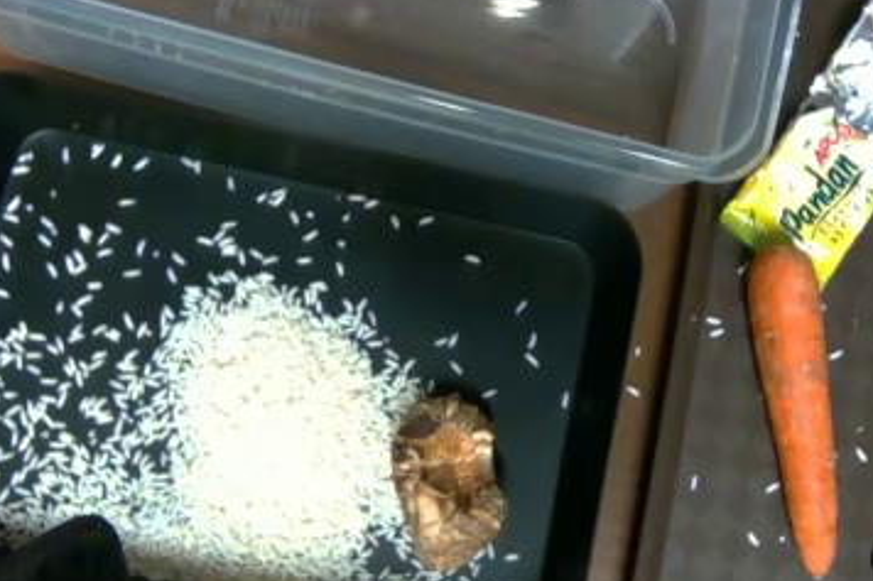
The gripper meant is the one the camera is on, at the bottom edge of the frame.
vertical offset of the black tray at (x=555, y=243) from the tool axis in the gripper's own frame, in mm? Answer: down 67 millimeters
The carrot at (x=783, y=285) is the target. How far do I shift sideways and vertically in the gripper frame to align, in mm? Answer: right 113 millimeters, then down 74 millimeters
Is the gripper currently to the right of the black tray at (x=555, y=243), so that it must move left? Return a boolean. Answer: false
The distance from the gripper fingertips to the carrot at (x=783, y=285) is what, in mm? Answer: ~254 millimeters
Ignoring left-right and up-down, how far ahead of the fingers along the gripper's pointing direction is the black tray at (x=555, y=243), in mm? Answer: ~242 millimeters
